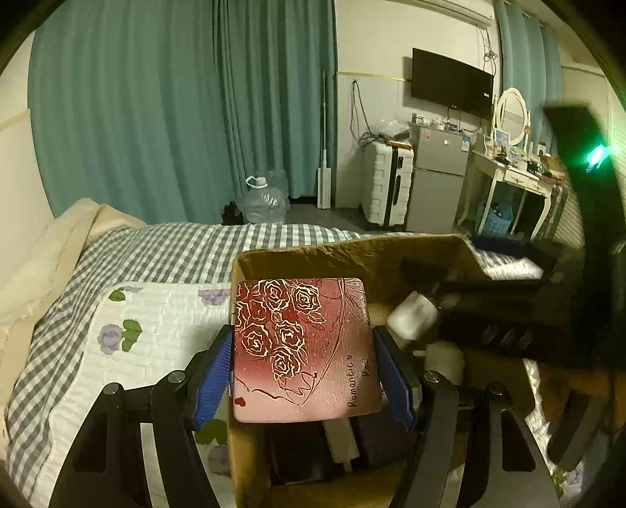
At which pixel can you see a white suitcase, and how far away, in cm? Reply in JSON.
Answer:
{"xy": [385, 184], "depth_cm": 144.8}

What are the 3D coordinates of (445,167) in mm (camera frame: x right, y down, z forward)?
(957, -675, 1316)

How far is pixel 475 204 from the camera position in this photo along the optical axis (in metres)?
1.632

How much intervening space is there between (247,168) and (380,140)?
1.160 m

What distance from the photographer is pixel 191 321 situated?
0.258m

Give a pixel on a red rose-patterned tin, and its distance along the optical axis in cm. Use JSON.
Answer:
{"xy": [301, 348], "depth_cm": 10.3}

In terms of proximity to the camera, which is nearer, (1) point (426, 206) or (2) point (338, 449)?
(2) point (338, 449)

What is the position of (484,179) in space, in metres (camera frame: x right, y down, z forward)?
(1.452, -0.704, 1.423)

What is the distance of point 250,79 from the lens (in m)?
1.467

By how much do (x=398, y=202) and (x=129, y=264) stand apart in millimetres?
1590

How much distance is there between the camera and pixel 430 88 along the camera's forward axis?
1216 millimetres

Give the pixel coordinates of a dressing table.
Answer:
(513, 176)

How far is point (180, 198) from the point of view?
1288 mm

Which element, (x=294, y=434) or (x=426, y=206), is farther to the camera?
(x=426, y=206)

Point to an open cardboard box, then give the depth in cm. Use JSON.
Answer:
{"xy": [352, 250], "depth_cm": 19.7}

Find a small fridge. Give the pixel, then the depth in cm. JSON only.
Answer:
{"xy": [438, 176], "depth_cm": 136.2}

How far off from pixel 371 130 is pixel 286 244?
1694 millimetres

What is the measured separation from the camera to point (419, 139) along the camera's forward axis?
4.068 feet

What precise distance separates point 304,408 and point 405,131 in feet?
5.360

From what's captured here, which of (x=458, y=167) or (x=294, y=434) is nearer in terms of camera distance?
(x=294, y=434)

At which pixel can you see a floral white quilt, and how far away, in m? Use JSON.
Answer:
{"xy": [157, 313], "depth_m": 0.259}

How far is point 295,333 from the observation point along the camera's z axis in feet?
0.350

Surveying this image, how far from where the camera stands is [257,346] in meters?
0.103
